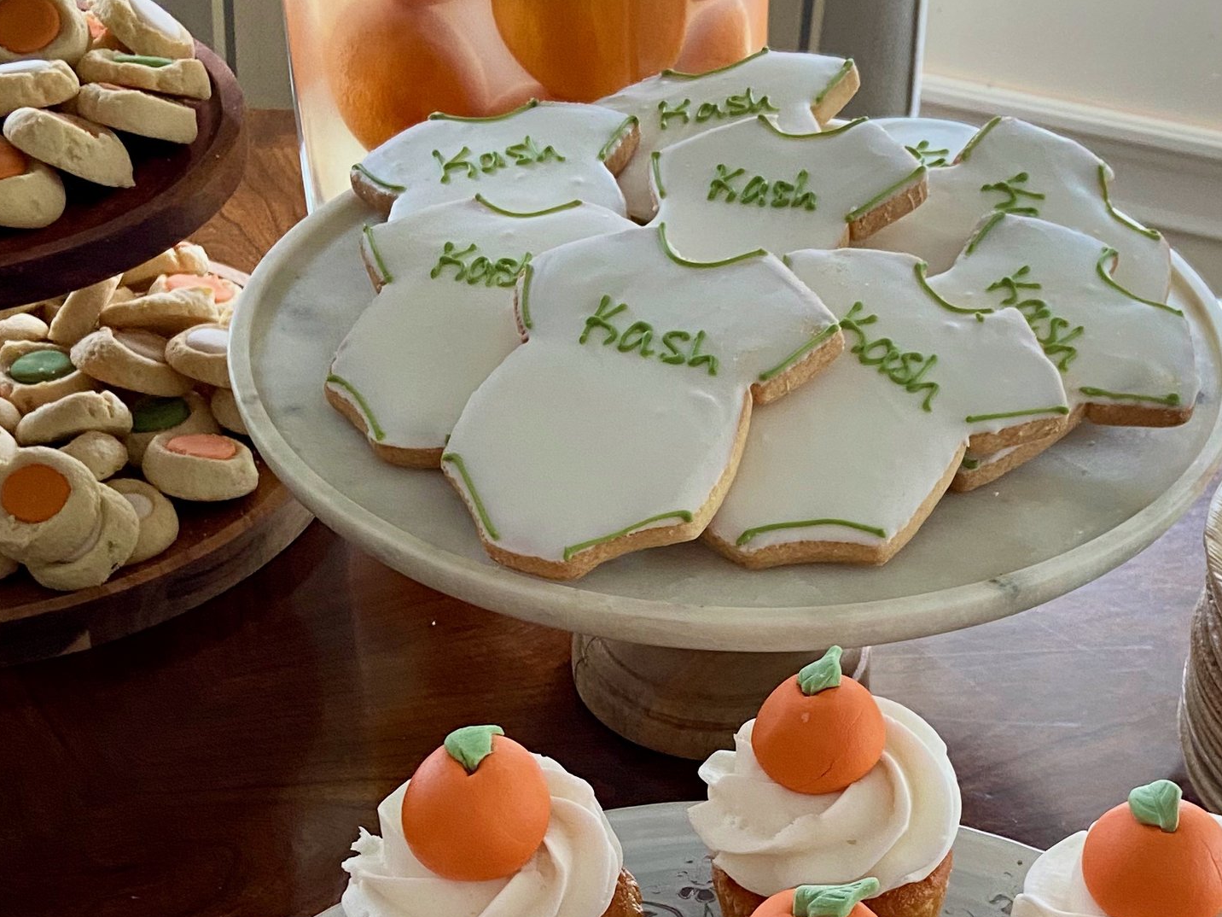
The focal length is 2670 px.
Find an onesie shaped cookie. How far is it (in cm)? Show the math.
Position in the image: (626, 398)
Edges: (481, 531), (777, 261)
Span in pixels = √((777 − 481)² + (531 − 261)²) = 401 px
Actual span ≈ 9.6 cm
Distance from the camera = focal length × actual span / span in pixels = 2670 × 9.6 / 401 = 63.9 cm
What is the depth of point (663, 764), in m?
0.756
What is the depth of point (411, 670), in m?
0.793
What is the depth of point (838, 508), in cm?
62.6
